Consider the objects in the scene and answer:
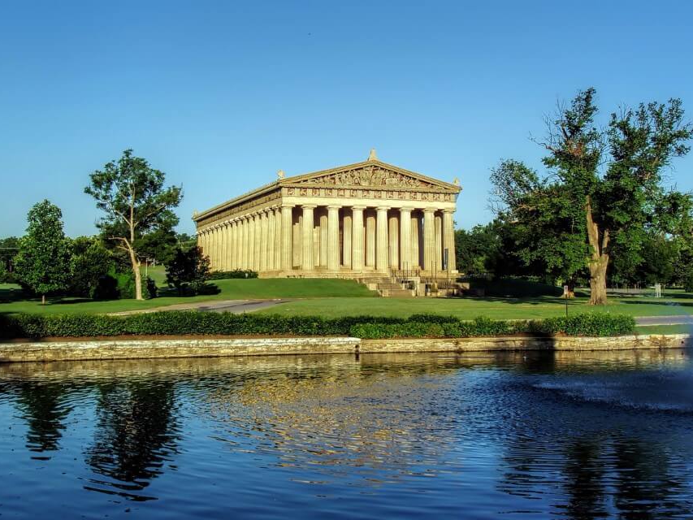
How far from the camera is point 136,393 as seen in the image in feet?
75.5

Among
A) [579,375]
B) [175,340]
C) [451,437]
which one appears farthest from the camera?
[175,340]

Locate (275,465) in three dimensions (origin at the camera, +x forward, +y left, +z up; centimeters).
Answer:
(1419, 136, -398)

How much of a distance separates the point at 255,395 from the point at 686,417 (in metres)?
12.1

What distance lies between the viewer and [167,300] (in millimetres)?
64722

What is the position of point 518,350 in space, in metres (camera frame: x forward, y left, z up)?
(34.45, -8.09, -4.26)

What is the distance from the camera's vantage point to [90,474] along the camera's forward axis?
1391 cm

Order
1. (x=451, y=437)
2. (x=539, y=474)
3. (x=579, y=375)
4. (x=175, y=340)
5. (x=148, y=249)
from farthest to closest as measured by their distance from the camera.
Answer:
(x=148, y=249), (x=175, y=340), (x=579, y=375), (x=451, y=437), (x=539, y=474)

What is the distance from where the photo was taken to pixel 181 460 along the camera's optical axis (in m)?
14.7

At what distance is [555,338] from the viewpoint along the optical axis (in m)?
35.3

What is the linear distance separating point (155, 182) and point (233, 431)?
198 ft

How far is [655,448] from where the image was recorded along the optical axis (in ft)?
50.6

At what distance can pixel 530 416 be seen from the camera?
19.1 meters

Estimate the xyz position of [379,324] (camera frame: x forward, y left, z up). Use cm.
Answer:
(3543, -161, -312)

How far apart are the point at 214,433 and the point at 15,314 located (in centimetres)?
2199

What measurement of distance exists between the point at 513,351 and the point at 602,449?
751 inches

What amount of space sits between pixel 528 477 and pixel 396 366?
625 inches

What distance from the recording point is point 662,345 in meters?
36.0

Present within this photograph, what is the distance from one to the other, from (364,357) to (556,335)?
10.0 meters

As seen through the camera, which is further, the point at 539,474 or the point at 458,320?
the point at 458,320

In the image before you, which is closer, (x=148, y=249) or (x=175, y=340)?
(x=175, y=340)

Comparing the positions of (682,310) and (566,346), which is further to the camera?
(682,310)

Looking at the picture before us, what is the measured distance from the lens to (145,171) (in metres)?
73.2
